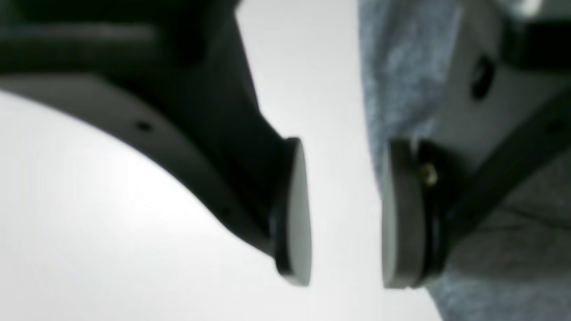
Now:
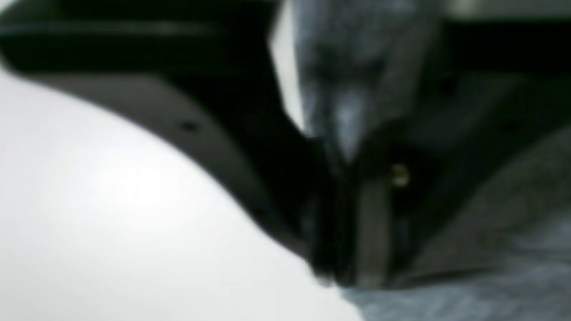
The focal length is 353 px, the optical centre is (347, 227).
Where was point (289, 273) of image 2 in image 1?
[361, 215]
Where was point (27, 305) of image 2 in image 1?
[195, 236]
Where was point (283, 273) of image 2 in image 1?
[357, 215]
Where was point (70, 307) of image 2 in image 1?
[224, 237]
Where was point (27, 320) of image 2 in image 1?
[195, 246]
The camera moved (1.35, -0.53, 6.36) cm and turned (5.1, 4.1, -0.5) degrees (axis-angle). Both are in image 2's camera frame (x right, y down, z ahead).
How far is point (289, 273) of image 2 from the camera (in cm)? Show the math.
Match in image 1: (361, 215)
Lens distortion: small
Without the rotation = (361, 215) rotated by (-5.1, -4.1, 0.5) degrees = (336, 246)
Parallax in x = 336 - 289 = 47 px
Pixels from centre = 336 - 347 = -11 px
Depth = (focal length * move right - pixels from centre * move ahead) / parallax = (353 * 1.35 - (-11) * 6.36) / 47 = (476.55 - (-69.96)) / 47 = 546.51 / 47 = 11.6 cm
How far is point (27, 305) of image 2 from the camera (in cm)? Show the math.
Match in image 1: (195, 236)
Lens distortion: small
Without the rotation = (195, 236) rotated by (-5.1, -4.1, 0.5) degrees = (163, 267)
Parallax in x = 163 - 27 = 136 px
Pixels from centre = 163 - 347 = -184 px
Depth = (focal length * move right - pixels from centre * move ahead) / parallax = (353 * 1.35 - (-184) * 6.36) / 136 = (476.55 - (-1170.24)) / 136 = 1646.79 / 136 = 12.1 cm
